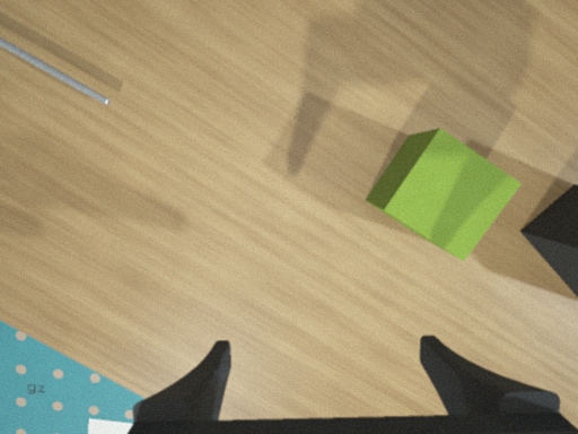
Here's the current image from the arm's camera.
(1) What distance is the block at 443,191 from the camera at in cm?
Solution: About 13.7 cm.
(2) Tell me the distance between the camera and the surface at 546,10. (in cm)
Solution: About 15.8 cm.
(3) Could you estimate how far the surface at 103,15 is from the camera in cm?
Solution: About 15.8 cm.
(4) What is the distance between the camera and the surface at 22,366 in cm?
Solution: About 18.9 cm.
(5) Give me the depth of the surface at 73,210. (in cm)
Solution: About 17.3 cm.
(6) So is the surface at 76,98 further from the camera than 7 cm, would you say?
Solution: Yes.
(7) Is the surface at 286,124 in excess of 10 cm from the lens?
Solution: Yes.
